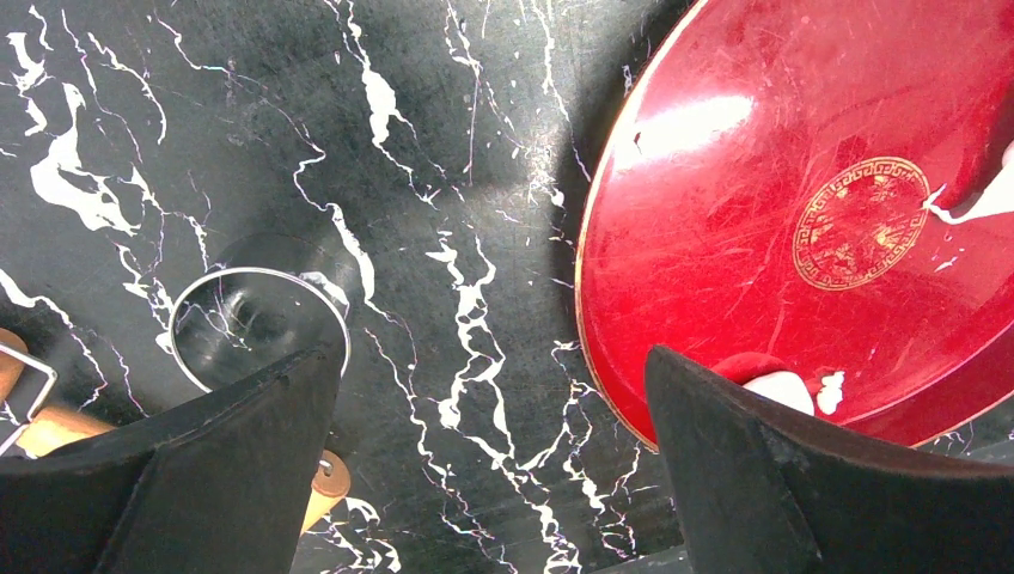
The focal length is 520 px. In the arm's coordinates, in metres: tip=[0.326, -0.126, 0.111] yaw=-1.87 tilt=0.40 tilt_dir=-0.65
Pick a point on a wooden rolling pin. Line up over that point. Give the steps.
Wooden rolling pin: pixel (61, 427)
Spot straight below the gripper: (462, 229)
Gap right in the image ≈ -0.186 m
Gap up in the image ≈ -0.078 m
Image right, in the arm's axes = (cos(yaw), sin(yaw)) = (cos(-1.87), sin(-1.87)) = (-0.295, -0.956)
Image up, in the arm's axes = (-sin(yaw), cos(yaw)) = (0.956, -0.295)
Move = gap right × image right + gap up × image up = -0.186 × (-0.295, -0.956) + (-0.078) × (0.956, -0.295) = (-0.020, 0.201) m
New position = tip + move = (0.326, -0.126) + (-0.020, 0.201) = (0.306, 0.075) m
Distance to move = √((-0.020)² + 0.201²) = 0.202 m
Lined up already (within 0.02 m)? 0.202 ≥ 0.02, so no
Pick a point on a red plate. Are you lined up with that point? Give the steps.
Red plate: pixel (814, 108)
Spot straight below the gripper: (462, 229)
Gap right in the image ≈ 0.153 m
Gap up in the image ≈ 0.051 m
Image right, in the arm's axes = (cos(yaw), sin(yaw)) = (cos(-1.87), sin(-1.87)) = (-0.295, -0.956)
Image up, in the arm's axes = (-sin(yaw), cos(yaw)) = (0.956, -0.295)
Move = gap right × image right + gap up × image up = 0.153 × (-0.295, -0.956) + 0.051 × (0.956, -0.295) = (0.004, -0.161) m
New position = tip + move = (0.326, -0.126) + (0.004, -0.161) = (0.330, -0.287) m
Distance to move = √(0.004² + (-0.161)²) = 0.161 m
Lined up (within 0.02 m)? 0.161 ≥ 0.02, so no
